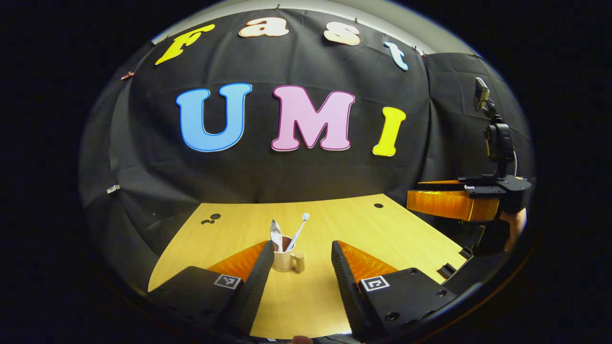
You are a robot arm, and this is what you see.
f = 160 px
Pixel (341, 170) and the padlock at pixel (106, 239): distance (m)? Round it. No padlock in this image
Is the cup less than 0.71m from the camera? Yep
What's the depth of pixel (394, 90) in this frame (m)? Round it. Around 0.59m
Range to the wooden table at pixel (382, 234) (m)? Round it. Around 0.53m
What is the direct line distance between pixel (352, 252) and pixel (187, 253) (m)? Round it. Around 0.55m
